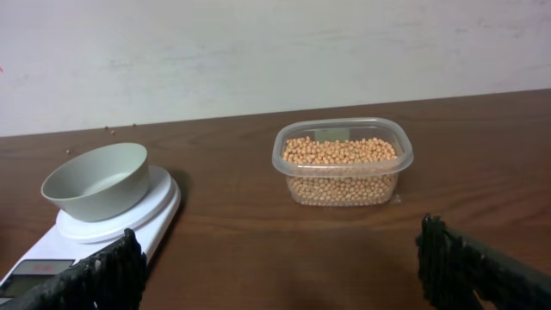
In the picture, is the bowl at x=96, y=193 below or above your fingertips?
Above
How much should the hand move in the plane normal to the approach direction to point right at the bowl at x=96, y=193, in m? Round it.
Left: 0.19 m / down: 0.09 m
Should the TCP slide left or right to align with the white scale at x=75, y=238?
Left
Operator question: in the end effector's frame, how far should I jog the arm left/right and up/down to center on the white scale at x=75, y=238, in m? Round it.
Left: 0.22 m / down: 0.14 m
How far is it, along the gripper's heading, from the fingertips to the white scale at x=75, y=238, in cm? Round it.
~17 cm
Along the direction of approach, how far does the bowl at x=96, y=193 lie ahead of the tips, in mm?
~174 mm
